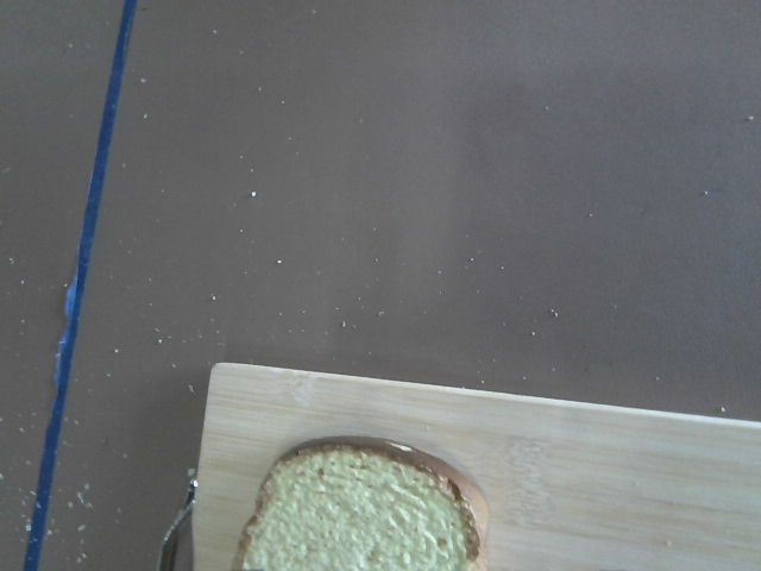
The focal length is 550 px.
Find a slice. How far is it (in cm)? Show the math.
Position in the image: (345, 504)
Edge pixels: (257, 504), (484, 504)
Size in pixels = 484 - 257 = 227 px
Real size: about 10.4 cm
Depth = focal length * real size / size in pixels = 550 * 10.4 / 227 = 25.2 cm
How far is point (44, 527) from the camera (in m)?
0.33
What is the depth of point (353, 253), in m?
0.29
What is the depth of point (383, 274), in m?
0.29
